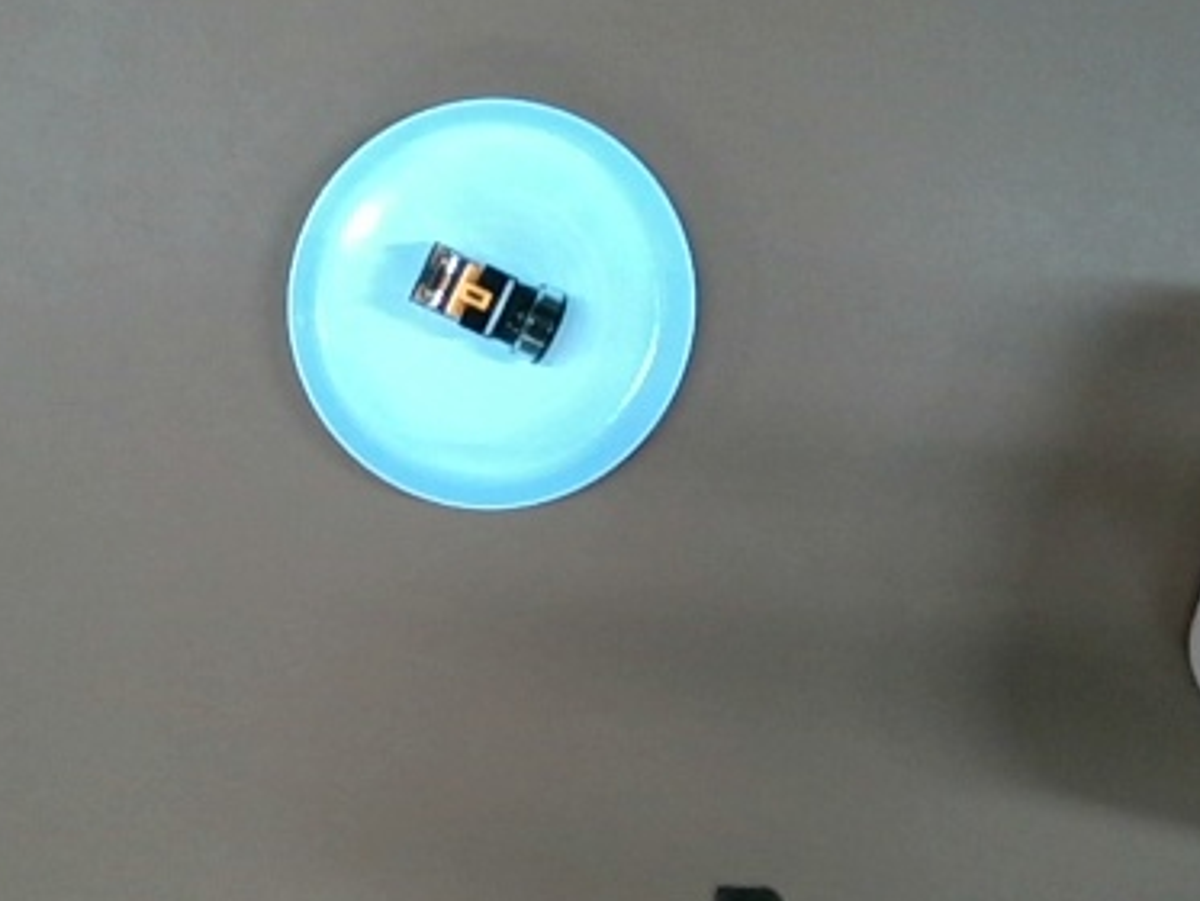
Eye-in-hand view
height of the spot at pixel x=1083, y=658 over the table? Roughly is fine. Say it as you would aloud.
Zero centimetres
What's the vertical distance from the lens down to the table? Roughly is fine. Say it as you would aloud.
Fifty-nine centimetres
